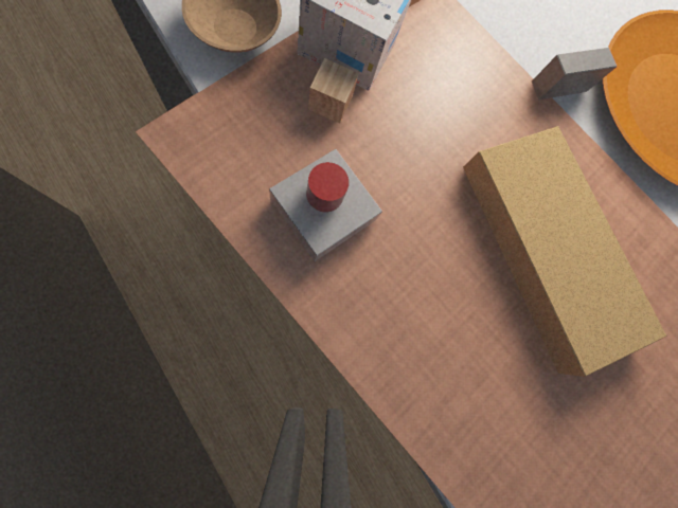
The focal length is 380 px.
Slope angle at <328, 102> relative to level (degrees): 89
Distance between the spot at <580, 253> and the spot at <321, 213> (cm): 21.2
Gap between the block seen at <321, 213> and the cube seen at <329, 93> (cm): 3.7
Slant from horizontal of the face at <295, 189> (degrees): 0
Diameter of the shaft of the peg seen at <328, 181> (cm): 3.0
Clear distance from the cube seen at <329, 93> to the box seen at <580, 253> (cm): 11.7
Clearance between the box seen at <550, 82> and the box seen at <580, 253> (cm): 4.7
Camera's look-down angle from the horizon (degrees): 75
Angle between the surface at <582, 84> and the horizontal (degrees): 90
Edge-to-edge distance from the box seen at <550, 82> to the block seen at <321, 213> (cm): 21.1
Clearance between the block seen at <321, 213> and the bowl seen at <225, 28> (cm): 11.1
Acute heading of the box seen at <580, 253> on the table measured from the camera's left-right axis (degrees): 69
